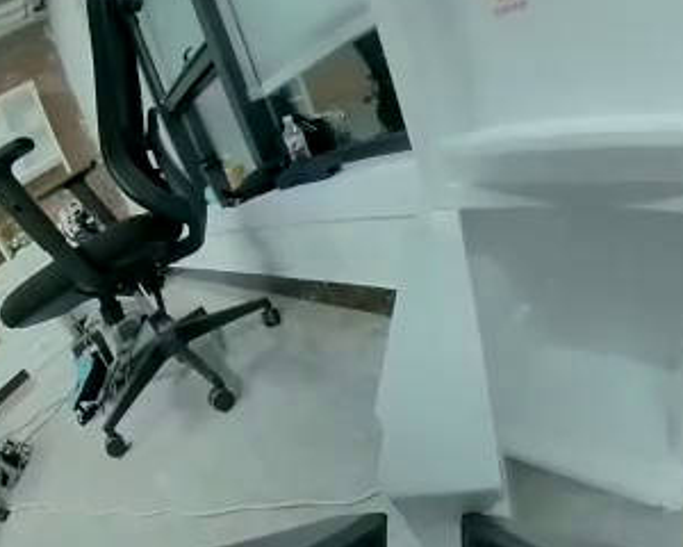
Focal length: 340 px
> Between point (406, 188) and point (545, 51), which is further from where the shot was taken?
Point (406, 188).
> How far away from the viewer does point (149, 370) sit? Roughly is fine.
Approx. 1031 mm.
> Please tell me whether point (627, 121) or point (379, 233) is farther from the camera.
Point (379, 233).
> Which is nearer in depth, point (199, 422) or point (643, 160)?
Point (643, 160).
> Estimate the true distance between point (627, 121) and point (149, 370). Roughly is fine.
Approx. 1234 mm.
> Could you tell me how far apart point (379, 233) and point (545, 51) really are? Roughly is fine.
Approx. 652 mm.
